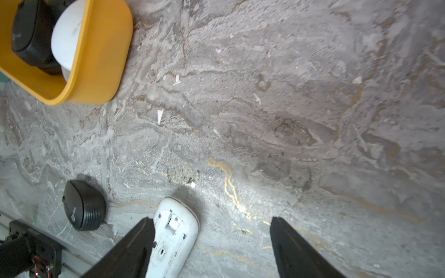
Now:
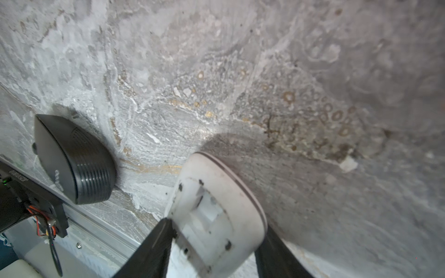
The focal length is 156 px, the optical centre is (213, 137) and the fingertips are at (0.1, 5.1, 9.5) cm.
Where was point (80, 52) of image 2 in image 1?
[98, 148]
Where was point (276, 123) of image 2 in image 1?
[170, 172]
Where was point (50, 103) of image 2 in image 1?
[76, 173]
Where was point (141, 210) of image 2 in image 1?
[117, 235]
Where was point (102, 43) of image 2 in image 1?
[109, 144]
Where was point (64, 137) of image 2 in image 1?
[82, 190]
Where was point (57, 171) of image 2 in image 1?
[74, 208]
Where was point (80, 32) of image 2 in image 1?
[100, 140]
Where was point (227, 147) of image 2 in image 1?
[155, 185]
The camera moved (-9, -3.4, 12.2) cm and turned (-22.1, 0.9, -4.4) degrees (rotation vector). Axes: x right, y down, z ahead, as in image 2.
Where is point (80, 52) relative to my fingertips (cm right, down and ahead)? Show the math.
In image 1: (98, 148)
Lens distortion: small, but non-square pixels can throw off triangulation
Estimated depth ≈ 11.2 cm
Right of the camera ≈ -9.6 cm
Down from the camera ≈ -5.7 cm
Offset = (right, down, depth) - fingertips = (-9.6, -5.7, 11.2) - (0.1, 5.1, 9.5) = (-9.7, -10.8, 1.7) cm
Would the fingertips close on that exact spot? no
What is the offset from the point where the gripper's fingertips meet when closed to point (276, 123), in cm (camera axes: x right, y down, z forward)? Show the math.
In image 1: (170, 172)
Lens distortion: small
With the camera's turn undone = (170, 172) rotated by (22.1, -0.9, 4.4) degrees = (167, 108)
Shift in x = 167 - 276 = -109 px
Pixels from centre = 167 - 213 = -46 px
Depth = (focal length * move right - pixels from centre * move ahead) / shift = (156 * (-9) - (-46) * 12.2) / (-109) = (-1404 - (-561.2)) / (-109) = -842.8 / (-109) = 7.7 cm
Right of the camera = (x - centre x) * depth / focal length = (276 - 213) * 7.7 / 156 = 3.1 cm
Down from the camera = (y - centre y) * depth / focal length = (123 - 137) * 7.7 / 156 = -0.7 cm
Offset = (right, down, depth) - fingertips = (3.1, -0.7, 7.7) - (0.1, 5.1, 9.5) = (3.0, -5.8, -1.8) cm
Would the fingertips close on that exact spot? no
